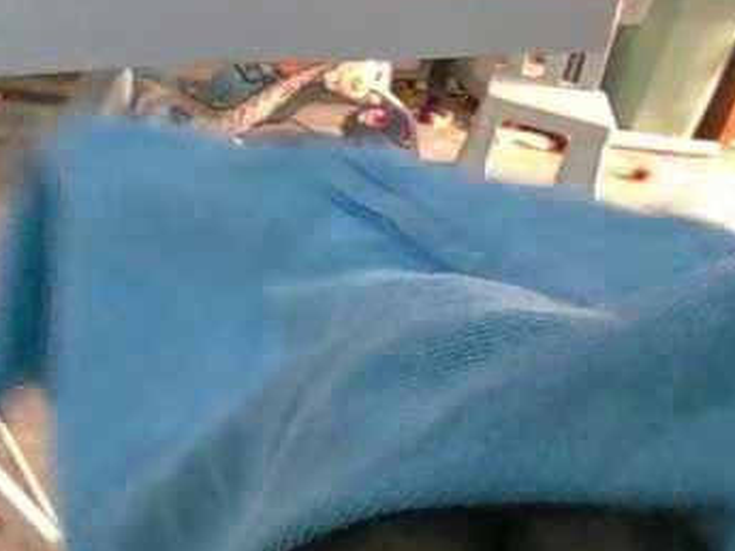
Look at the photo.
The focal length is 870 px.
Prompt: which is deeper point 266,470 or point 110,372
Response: Point 110,372.

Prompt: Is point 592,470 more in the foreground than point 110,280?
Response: Yes.

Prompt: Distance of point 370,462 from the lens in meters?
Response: 0.065 metres.

